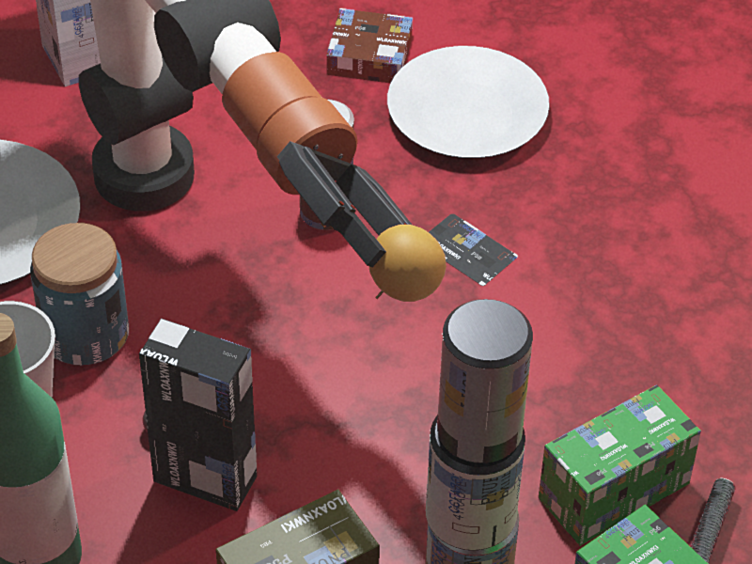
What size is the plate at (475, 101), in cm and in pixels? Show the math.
Physical span ≈ 16.6 cm
Edge pixels: (387, 101), (548, 101)
Span in pixels = 548 − 387 = 161 px
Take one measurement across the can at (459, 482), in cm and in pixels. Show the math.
Physical span ≈ 7.2 cm
Edge pixels: (427, 479), (519, 489)
Span in pixels = √((519 − 427)² + (489 − 479)²) = 93 px
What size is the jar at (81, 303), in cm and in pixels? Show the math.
Physical span ≈ 13.2 cm
Edge pixels: (68, 223), (91, 362)
Span in pixels = √((91 − 68)² + (362 − 223)²) = 141 px
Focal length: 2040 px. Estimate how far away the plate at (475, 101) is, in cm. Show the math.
Distance from the camera = focal length × physical span / span in pixels = 2040 × 16.6 / 161 = 210.3 cm
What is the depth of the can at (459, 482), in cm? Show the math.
Distance from the camera = focal length × physical span / span in pixels = 2040 × 7.2 / 93 = 157.9 cm
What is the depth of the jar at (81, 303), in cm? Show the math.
Distance from the camera = focal length × physical span / span in pixels = 2040 × 13.2 / 141 = 191.0 cm
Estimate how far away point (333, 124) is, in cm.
167.6
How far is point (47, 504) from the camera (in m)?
1.654
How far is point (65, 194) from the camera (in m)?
2.025
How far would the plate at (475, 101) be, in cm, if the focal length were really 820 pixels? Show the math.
Distance from the camera = focal length × physical span / span in pixels = 820 × 16.6 / 161 = 84.5 cm
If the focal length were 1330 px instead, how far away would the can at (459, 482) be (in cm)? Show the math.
Distance from the camera = focal length × physical span / span in pixels = 1330 × 7.2 / 93 = 103.0 cm
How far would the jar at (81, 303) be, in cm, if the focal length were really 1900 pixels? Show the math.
Distance from the camera = focal length × physical span / span in pixels = 1900 × 13.2 / 141 = 177.9 cm
